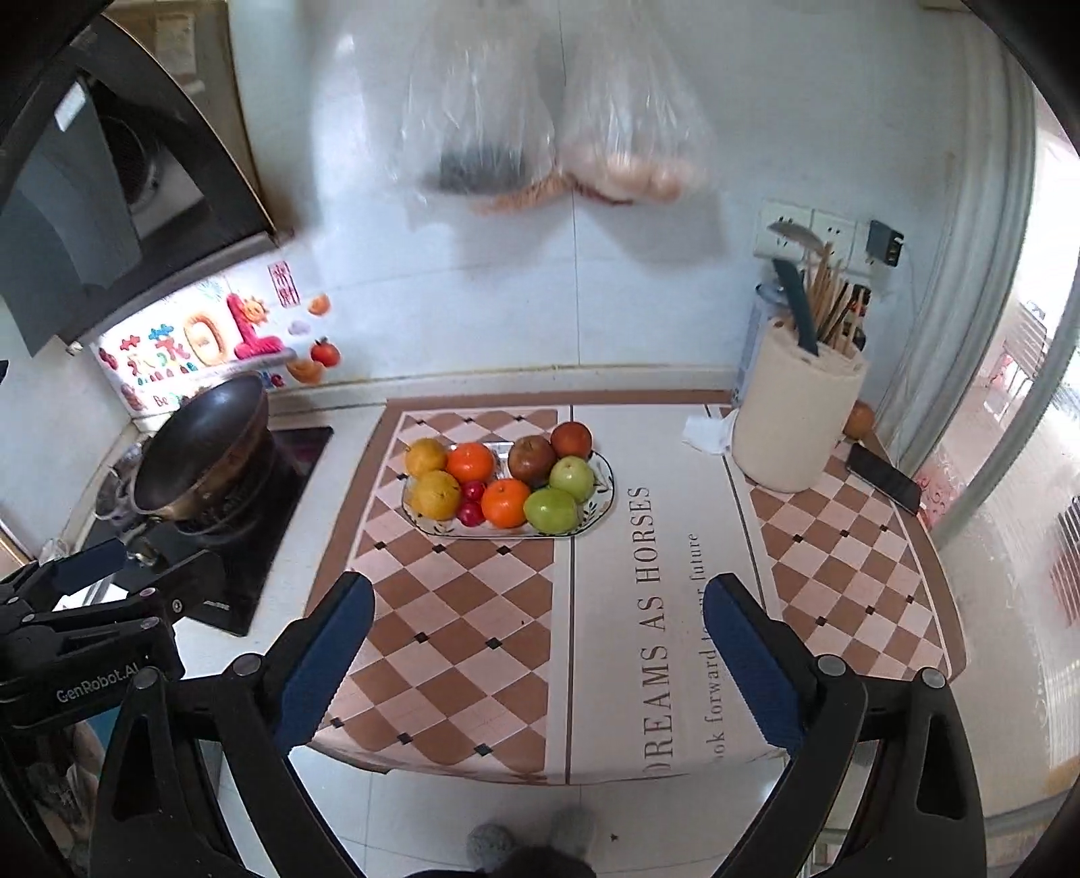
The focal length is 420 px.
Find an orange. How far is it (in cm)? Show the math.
Location: (504, 498)
Endpoints: (500, 528), (509, 479)
Size in the image = √((509 - 500)² + (528 - 479)²) = 50 px
Physical size ≈ 6.0 cm
Distance from the camera = focal length × physical size / size in the image = 420 × 6.0 / 50 = 50.4 cm
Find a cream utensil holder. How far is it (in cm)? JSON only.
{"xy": [800, 398], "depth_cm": 42.2}
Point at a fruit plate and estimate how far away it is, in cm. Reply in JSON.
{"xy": [598, 504], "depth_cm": 51.9}
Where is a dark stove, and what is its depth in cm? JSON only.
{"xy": [245, 529], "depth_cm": 53.8}
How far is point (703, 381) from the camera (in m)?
0.674
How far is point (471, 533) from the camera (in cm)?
51.4
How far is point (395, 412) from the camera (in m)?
0.708
